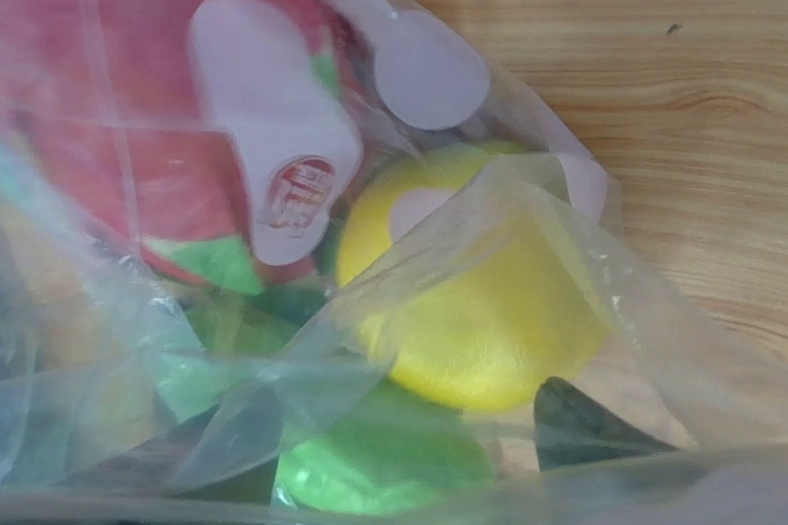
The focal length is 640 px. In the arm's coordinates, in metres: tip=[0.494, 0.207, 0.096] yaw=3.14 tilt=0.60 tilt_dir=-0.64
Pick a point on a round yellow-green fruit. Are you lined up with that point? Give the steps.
Round yellow-green fruit: pixel (503, 329)
Spot straight below the gripper: (451, 334)
Error right in the image: about 0.012 m
Error up in the image: about 0.002 m
Image right, in the arm's axes = (cos(yaw), sin(yaw)) = (cos(3.14), sin(3.14)) = (-1.000, 0.002)
Image up, in the arm's axes = (-sin(yaw), cos(yaw)) = (-0.002, -1.000)
Move = error right * image right + error up * image up = 0.012 * (-1.000, 0.002) + 0.002 * (-0.002, -1.000) = (-0.012, -0.002) m
Goal = tip + move = (0.494, 0.207) + (-0.012, -0.002) = (0.482, 0.205) m
Length of the move = sqrt((-0.012)^2 + (-0.002)^2) = 0.012 m
Lined up (within 0.02 m)? 0.012 < 0.02, so yes
